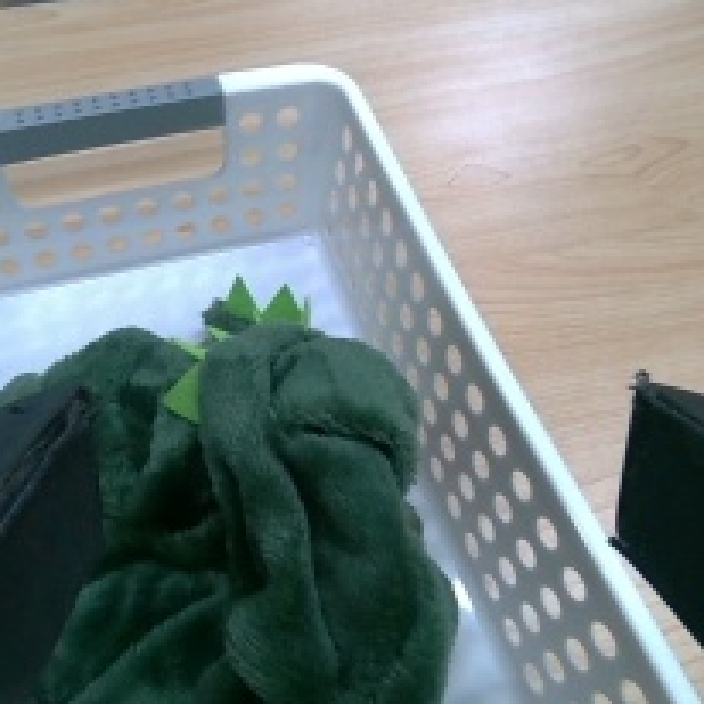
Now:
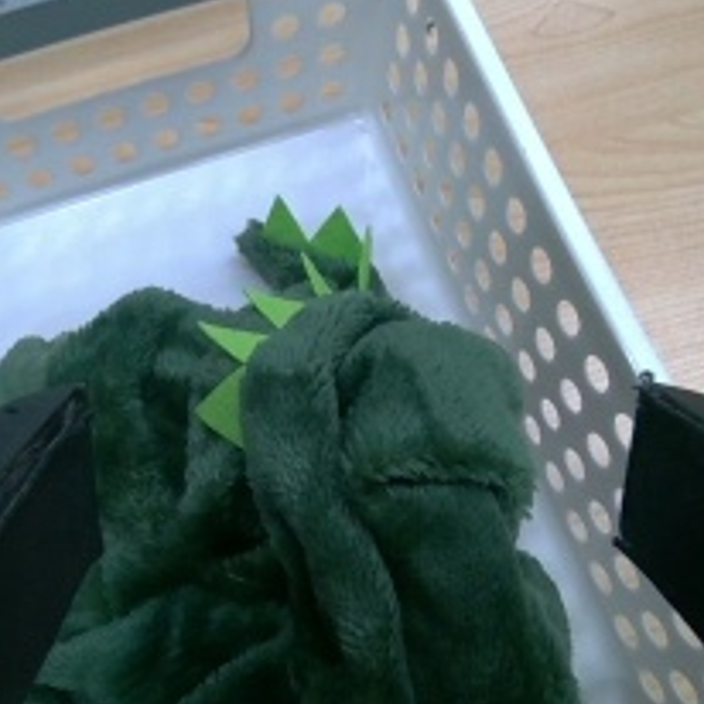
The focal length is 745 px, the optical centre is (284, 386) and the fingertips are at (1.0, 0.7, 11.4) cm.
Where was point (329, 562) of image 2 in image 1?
[256, 488]
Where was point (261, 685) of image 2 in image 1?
[198, 634]
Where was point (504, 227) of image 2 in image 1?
[409, 299]
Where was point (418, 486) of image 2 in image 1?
[326, 436]
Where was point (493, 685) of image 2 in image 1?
[378, 583]
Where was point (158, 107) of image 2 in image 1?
[148, 211]
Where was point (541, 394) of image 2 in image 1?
[440, 431]
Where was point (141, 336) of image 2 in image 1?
[123, 358]
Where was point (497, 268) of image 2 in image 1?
[406, 334]
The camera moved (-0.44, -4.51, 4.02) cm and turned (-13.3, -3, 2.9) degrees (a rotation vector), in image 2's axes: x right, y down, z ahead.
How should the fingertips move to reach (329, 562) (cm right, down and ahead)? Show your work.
Match in image 1: (256, 488)
Lens distortion: small
Corrected for the turn = (256, 488) rotated by (13.3, 3, -2.9) degrees = (296, 315)
Shift in y = 315 − 562 = -247 px
Pixels from centre = 315 − 386 = -71 px
Depth = (focal length × move down − pixels from centre × move ahead) / shift = (745 × (-4.51) − (-71) × 4.02) / (-247) = (-3359.95 − (-285.42)) / (-247) = -3074.53 / (-247) = 12.4 cm
Right of the camera = (x − centre x) × depth / focal length = (329 − 284) × 12.4 / 745 = 0.7 cm
Down from the camera = (y − centre y) × depth / focal length = (562 − 386) × 12.4 / 745 = 2.9 cm
Offset = (right, down, depth) − fingertips = (0.7, 2.9, 12.4) − (1.0, 0.7, 11.4) = (-0.3, 2.2, 1.0) cm
Is that point where the fingertips would close? no
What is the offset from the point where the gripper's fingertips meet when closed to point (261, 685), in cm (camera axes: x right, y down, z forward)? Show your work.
Match in image 1: (198, 634)
Lens distortion: small
Corrected for the turn = (198, 634) rotated by (13.3, 3, -2.9) degrees = (248, 455)
Shift in y = 455 − 685 = -230 px
Pixels from centre = 455 − 386 = 69 px
Depth = (focal length × move down − pixels from centre × move ahead) / shift = (745 × (-4.51) − 69 × 4.02) / (-230) = (-3359.95 − 277.38) / (-230) = -3637.33 / (-230) = 15.8 cm
Right of the camera = (x − centre x) × depth / focal length = (261 − 284) × 15.8 / 745 = -0.5 cm
Down from the camera = (y − centre y) × depth / focal length = (685 − 386) × 15.8 / 745 = 6.3 cm
Offset = (right, down, depth) − fingertips = (-0.5, 6.3, 15.8) − (1.0, 0.7, 11.4) = (-1.5, 5.6, 4.4) cm
Is that point where the fingertips would close? no
